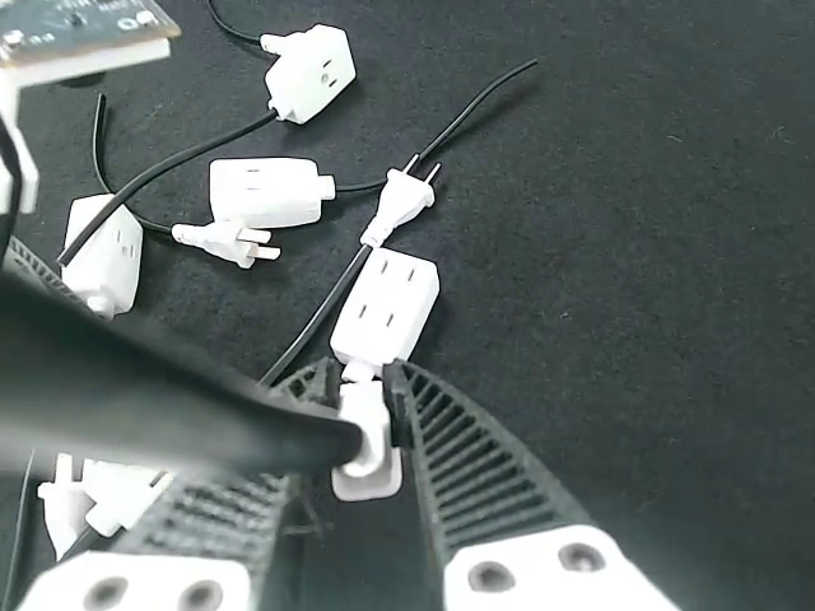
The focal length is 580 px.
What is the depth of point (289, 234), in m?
0.28
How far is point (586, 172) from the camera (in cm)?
27.6
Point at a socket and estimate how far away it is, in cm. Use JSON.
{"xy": [103, 255], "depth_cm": 24.7}
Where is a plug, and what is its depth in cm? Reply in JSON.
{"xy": [231, 237], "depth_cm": 25.5}
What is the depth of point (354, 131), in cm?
30.5
